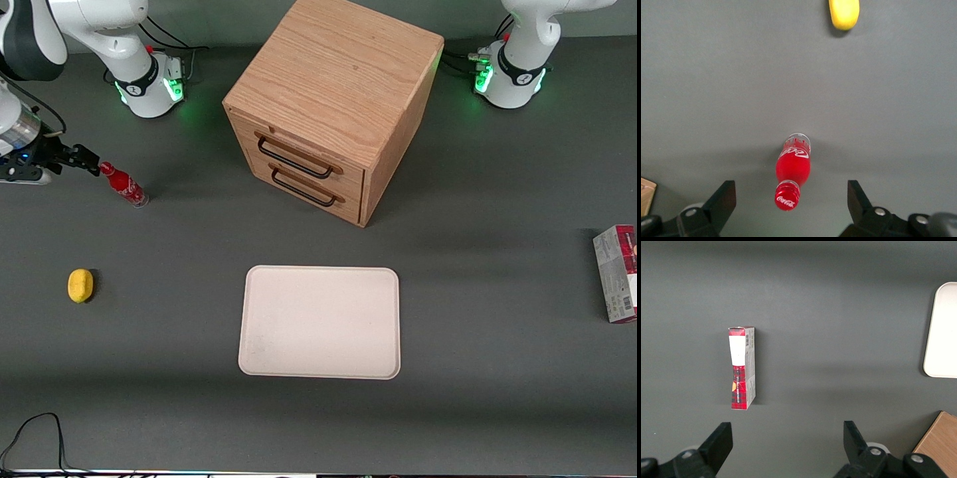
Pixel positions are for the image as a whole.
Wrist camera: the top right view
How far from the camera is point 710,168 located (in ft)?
1.34

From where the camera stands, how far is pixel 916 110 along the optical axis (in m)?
0.36

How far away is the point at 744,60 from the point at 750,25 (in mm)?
63

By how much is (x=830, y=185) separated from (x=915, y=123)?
0.697 feet

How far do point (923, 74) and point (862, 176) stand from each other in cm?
23.1

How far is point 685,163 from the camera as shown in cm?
40.7

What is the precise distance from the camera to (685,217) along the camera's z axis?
0.09 meters

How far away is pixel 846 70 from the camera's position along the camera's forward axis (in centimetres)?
35.3

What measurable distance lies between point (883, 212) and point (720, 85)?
35.5 cm

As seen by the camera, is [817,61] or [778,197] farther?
[817,61]

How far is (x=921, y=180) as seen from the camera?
399 mm

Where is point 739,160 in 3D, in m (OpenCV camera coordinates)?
(-0.131, 0.088, 0.400)

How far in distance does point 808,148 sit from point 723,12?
28.6 cm

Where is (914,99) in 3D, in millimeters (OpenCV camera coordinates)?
(217, -36, 361)

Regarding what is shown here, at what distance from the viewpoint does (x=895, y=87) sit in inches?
14.04

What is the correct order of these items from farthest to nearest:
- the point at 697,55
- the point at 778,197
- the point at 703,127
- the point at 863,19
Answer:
the point at 703,127 → the point at 697,55 → the point at 863,19 → the point at 778,197

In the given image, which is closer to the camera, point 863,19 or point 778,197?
point 778,197

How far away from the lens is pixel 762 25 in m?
0.34

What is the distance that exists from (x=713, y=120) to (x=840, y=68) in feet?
0.88

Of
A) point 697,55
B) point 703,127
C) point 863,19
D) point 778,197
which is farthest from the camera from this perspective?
point 703,127

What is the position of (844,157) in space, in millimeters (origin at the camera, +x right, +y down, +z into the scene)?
(88, 79, 392)

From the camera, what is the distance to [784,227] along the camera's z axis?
439mm
